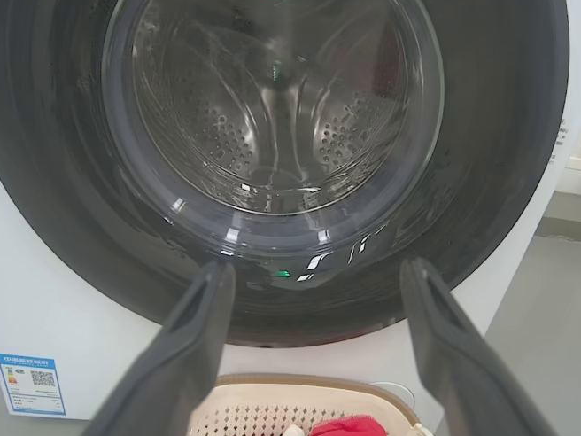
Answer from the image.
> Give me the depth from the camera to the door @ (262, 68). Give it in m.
0.412 m or so.
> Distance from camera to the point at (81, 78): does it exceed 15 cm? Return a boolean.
True
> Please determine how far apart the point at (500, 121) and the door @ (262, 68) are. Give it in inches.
Approximately 8.8 in.
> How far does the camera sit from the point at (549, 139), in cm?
35.3 cm or so.
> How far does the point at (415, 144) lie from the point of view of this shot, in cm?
I'd estimate 40.5 cm.
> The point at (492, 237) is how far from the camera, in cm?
Roughly 39.7 cm.
